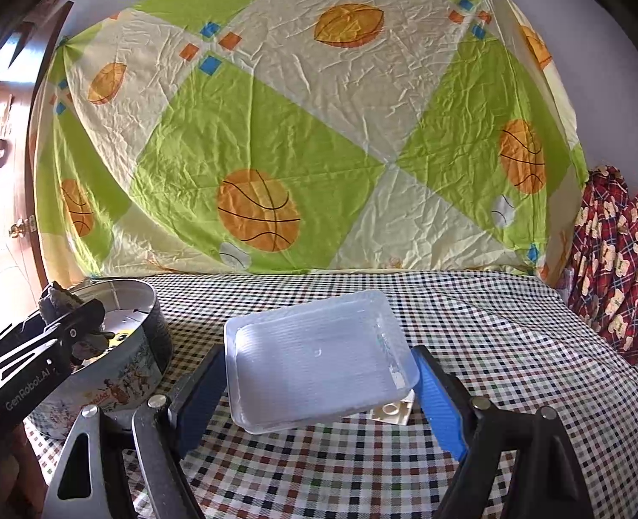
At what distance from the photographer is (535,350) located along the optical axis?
0.768 feet

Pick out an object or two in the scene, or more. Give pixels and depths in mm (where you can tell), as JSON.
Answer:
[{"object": "clear plastic tray", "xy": [315, 358]}, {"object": "white brick", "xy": [393, 412], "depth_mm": 178}]

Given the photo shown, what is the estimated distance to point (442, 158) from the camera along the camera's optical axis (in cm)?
42.2

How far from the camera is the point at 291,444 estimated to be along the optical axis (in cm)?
16.3

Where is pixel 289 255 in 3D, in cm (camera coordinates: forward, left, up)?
(50.5, 5.7, 0.7)

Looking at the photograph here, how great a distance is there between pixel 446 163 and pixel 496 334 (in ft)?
1.02

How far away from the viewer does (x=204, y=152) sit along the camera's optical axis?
1.403 feet

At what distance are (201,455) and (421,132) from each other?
0.54 meters

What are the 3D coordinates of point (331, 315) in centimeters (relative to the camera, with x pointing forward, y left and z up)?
(11.7, -0.6, -2.5)

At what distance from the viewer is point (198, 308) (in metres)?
0.39

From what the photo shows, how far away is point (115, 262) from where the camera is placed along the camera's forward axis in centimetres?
50.7

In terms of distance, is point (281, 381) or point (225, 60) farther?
point (225, 60)

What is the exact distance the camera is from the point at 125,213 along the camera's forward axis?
1.582 ft

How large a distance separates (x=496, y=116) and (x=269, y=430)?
603mm

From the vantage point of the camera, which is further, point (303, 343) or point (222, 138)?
point (222, 138)

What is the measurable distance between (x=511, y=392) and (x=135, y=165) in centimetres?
71.9

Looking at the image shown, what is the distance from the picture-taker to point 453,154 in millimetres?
417

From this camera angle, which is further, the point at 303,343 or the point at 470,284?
the point at 470,284
